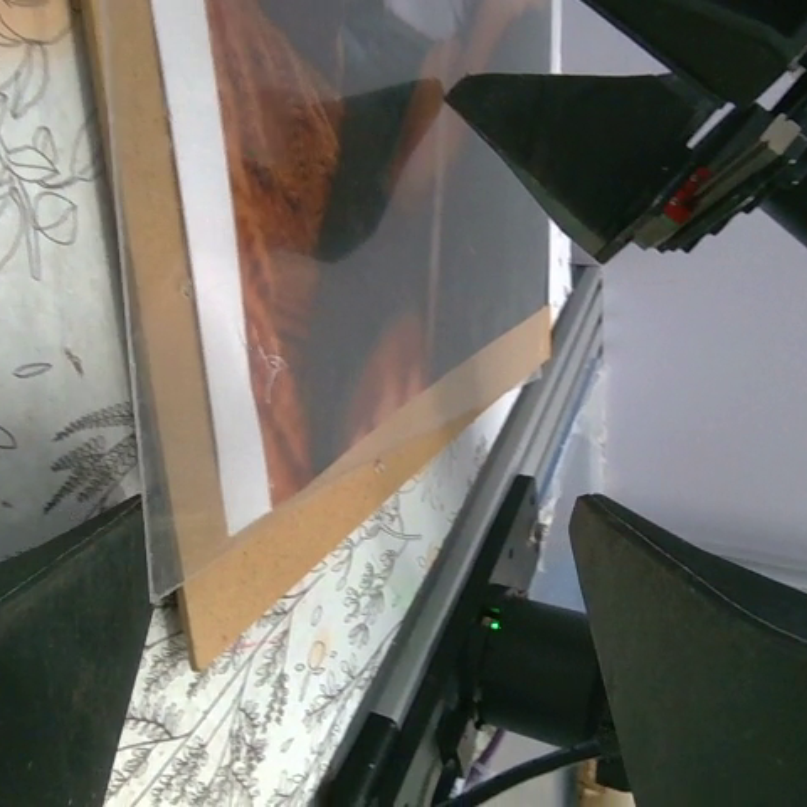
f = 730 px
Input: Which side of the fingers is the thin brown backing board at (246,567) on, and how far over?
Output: Left: 1.3 inches.
